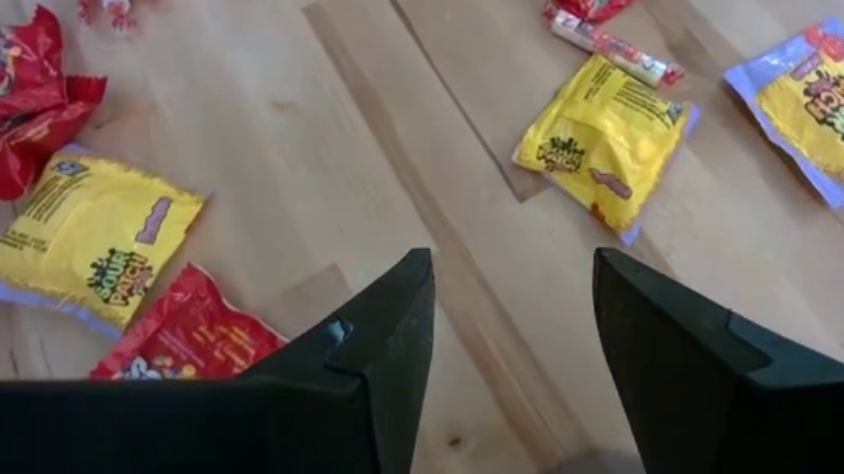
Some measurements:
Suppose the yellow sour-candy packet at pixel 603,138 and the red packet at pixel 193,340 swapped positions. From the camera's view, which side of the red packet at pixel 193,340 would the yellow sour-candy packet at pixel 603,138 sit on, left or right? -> Left.
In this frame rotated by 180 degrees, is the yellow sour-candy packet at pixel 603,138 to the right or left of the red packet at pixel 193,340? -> Left.
